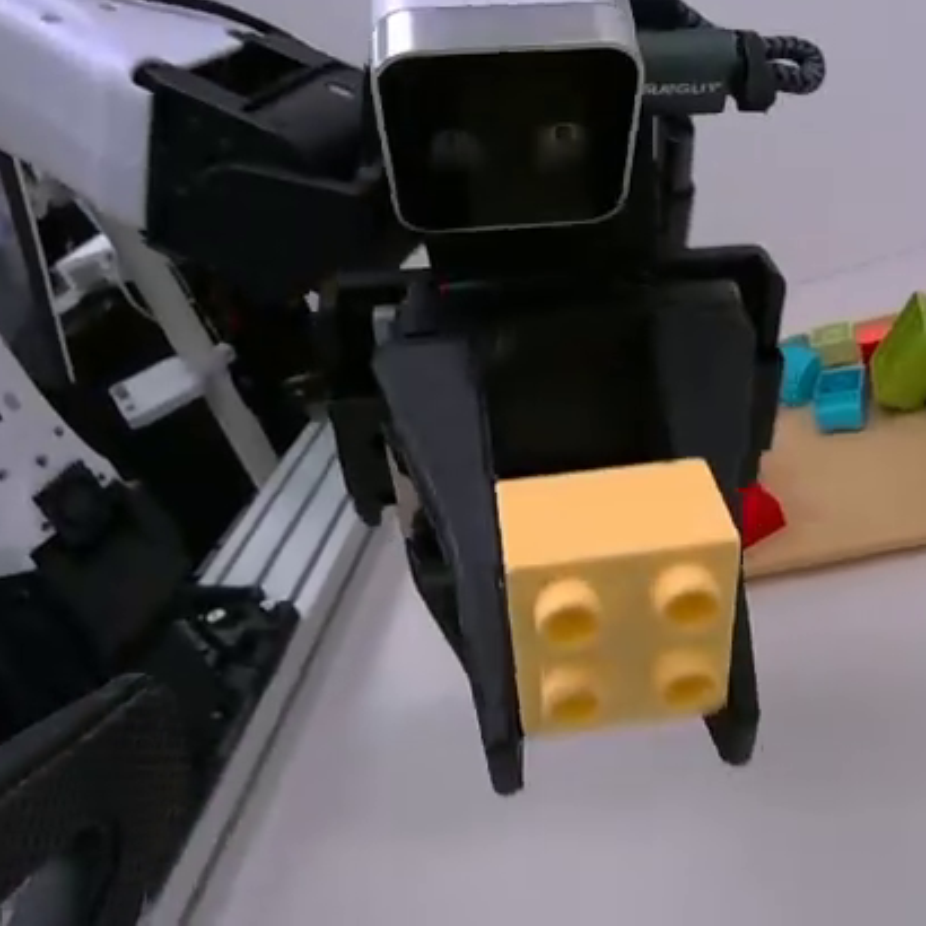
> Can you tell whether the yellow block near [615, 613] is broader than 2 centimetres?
yes
